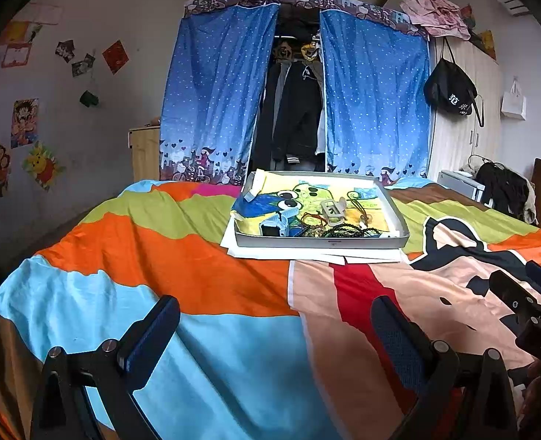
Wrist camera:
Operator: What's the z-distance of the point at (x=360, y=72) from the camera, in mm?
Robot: about 1008 millimeters
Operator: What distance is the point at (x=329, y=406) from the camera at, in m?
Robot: about 0.168 meters
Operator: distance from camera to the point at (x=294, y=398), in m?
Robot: about 0.179 meters
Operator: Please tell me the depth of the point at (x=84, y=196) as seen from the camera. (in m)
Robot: about 1.643 meters
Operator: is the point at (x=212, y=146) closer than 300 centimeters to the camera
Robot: yes
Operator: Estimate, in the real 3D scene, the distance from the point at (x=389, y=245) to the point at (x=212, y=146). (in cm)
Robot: about 112.2 centimeters
